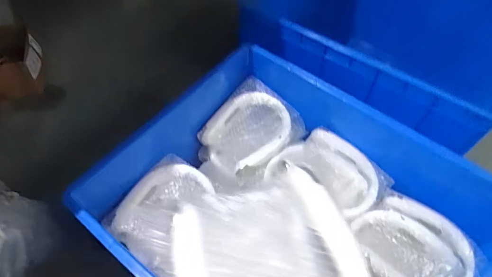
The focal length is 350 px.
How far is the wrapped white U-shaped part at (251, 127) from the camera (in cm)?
88.3
